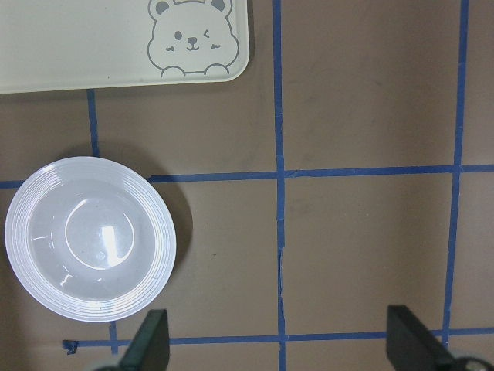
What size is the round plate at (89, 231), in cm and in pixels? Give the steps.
Real span ≈ 22.3 cm
Edges: (5, 239), (175, 239)
Span in pixels = 175 - 5 = 170 px
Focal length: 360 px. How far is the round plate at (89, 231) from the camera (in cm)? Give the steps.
Distance = focal length × real span / span in pixels = 360 × 22.3 / 170 = 47.2 cm
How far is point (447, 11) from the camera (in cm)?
44.6
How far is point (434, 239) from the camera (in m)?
0.495
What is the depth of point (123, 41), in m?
0.449
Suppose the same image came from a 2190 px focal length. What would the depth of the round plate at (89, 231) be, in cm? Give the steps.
Distance = focal length × real span / span in pixels = 2190 × 22.3 / 170 = 287.3 cm
